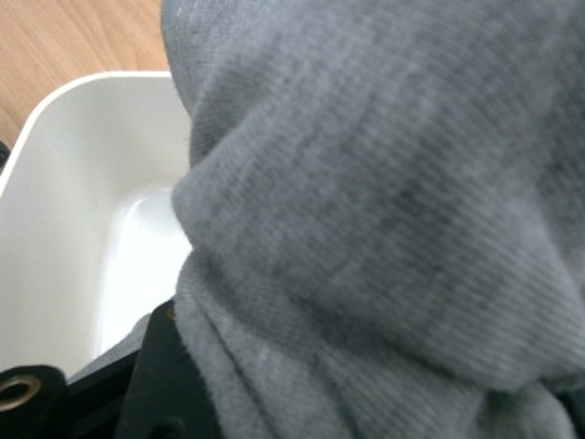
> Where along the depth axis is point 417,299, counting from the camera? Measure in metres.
0.052 m.
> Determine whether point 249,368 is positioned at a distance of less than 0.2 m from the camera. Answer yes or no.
Yes.
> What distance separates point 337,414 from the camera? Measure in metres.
0.060 m.
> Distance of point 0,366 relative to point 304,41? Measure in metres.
0.186 m.
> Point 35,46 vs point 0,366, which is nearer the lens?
Point 0,366.
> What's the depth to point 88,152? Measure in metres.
0.221 m.
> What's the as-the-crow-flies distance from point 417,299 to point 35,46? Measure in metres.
0.390 m.
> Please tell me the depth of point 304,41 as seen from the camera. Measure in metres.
0.053 m.
